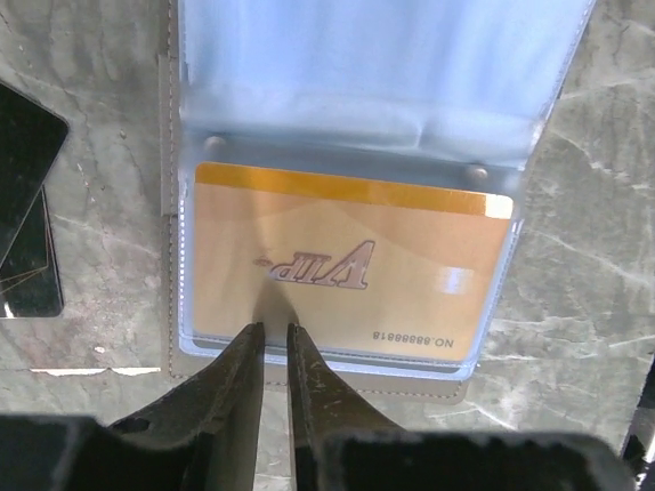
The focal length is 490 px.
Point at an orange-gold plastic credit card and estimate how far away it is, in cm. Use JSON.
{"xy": [372, 254], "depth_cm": 13.7}
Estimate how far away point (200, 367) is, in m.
0.164
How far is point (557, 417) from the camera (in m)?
0.184
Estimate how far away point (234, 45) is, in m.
0.117
